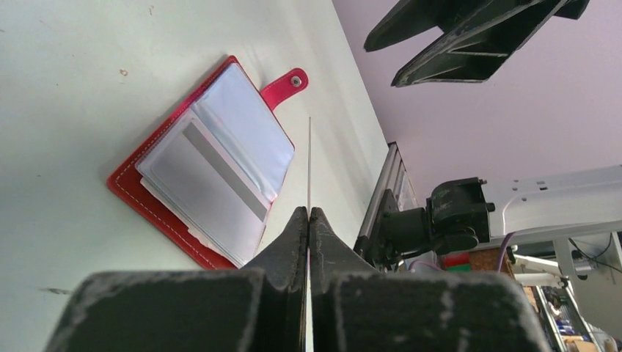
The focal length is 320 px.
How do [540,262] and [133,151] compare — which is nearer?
[133,151]

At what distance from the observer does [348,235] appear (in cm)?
38.5

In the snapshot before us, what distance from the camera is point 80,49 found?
15.8 cm

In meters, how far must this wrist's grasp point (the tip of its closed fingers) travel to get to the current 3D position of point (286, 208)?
0.135

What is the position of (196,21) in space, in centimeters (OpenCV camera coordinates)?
(-8.9, -12.0, 24.1)

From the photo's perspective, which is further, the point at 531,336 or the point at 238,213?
the point at 238,213

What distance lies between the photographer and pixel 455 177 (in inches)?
29.16

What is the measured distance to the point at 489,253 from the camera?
2.429 ft

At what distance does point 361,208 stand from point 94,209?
347 millimetres

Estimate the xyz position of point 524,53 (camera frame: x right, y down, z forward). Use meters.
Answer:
(0.401, -0.234, 0.590)

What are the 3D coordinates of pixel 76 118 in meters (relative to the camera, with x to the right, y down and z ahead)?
(-0.111, -0.028, 0.147)

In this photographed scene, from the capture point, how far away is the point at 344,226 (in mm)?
379

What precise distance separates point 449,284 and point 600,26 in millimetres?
750

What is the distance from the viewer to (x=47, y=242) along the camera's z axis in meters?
0.126

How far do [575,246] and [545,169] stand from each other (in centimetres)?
32.9

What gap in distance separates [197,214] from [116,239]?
0.044 m

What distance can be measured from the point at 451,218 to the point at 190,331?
16.71 inches

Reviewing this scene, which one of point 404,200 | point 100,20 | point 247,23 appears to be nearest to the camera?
point 100,20

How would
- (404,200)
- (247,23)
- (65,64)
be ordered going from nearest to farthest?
(65,64) < (247,23) < (404,200)

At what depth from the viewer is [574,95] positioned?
1.949 ft

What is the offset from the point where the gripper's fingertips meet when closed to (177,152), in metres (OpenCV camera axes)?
(-0.076, -0.032, 0.032)

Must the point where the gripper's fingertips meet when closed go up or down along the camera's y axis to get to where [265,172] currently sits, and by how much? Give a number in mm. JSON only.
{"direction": "up", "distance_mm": 21}

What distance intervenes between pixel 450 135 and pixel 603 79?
0.271 meters

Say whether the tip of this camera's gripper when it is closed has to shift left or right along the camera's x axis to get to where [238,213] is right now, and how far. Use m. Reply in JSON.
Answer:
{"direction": "left", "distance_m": 0.048}

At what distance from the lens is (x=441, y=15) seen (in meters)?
0.228

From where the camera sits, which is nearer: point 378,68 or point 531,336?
point 531,336

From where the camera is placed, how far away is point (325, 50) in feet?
1.613
